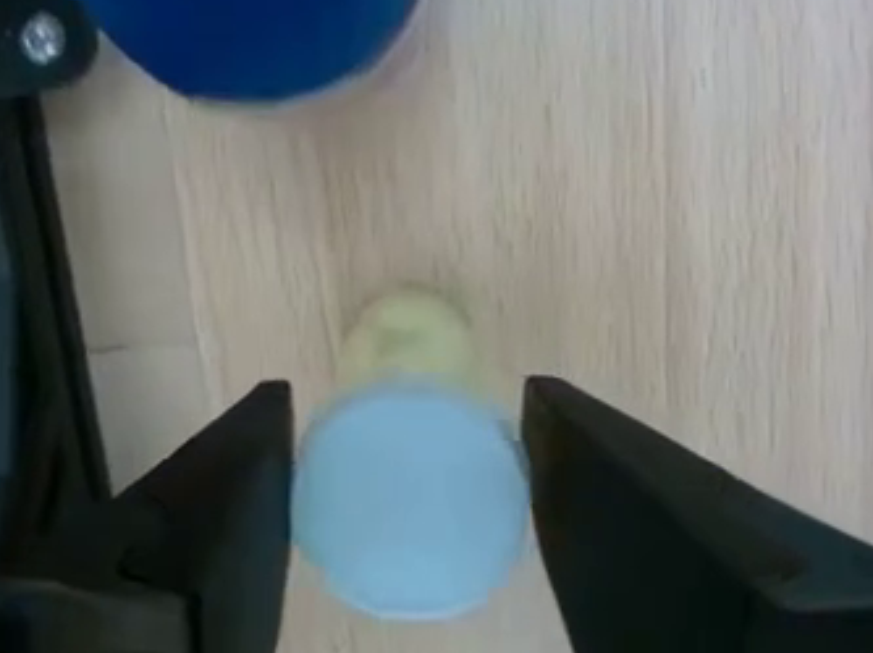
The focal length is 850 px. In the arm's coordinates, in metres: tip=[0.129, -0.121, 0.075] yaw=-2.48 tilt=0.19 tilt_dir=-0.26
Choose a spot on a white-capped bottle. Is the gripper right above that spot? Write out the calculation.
White-capped bottle: pixel (405, 496)
Where the gripper would land: (407, 418)
Gap right in the picture ≈ 0.000 m
Gap up in the picture ≈ -0.004 m
Picture right, in the arm's axes = (cos(yaw), sin(yaw)) = (cos(-2.48), sin(-2.48)) = (-0.789, -0.614)
Picture up, in the arm's axes = (-sin(yaw), cos(yaw)) = (0.614, -0.789)
Move = gap right · picture right + gap up · picture up = 0.000 · (-0.789, -0.614) + (-0.004) · (0.614, -0.789) = (-0.002, 0.003) m
Target = tip + move = (0.129, -0.121) + (-0.002, 0.003) = (0.127, -0.118) m
Length of the move = √((-0.002)² + 0.003²) = 0.004 m
Lined up (within 0.02 m)? 0.004 < 0.02, so yes
